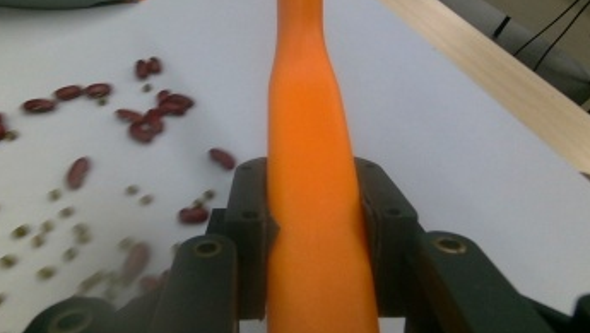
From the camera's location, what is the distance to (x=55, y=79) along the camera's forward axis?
20.7cm

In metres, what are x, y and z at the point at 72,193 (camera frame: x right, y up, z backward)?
(-0.106, -0.013, -0.170)

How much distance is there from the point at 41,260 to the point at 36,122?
3.15 inches

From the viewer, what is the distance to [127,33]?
0.242 meters

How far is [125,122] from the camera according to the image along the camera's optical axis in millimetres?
200

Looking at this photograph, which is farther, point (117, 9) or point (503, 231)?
point (117, 9)

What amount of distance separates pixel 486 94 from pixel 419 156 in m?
0.091

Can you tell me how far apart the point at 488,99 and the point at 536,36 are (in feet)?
3.726

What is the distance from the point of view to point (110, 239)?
0.162 meters

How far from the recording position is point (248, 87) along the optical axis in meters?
0.234

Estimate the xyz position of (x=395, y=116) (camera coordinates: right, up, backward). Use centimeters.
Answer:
(6.5, 3.2, -24.6)

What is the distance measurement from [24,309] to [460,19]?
410 millimetres

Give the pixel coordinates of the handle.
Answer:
(312,175)

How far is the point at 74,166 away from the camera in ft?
0.578

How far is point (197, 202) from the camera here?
0.181 meters

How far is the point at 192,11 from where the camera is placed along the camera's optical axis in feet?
0.884

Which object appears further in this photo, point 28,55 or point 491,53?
point 491,53

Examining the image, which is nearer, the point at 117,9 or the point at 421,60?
the point at 117,9
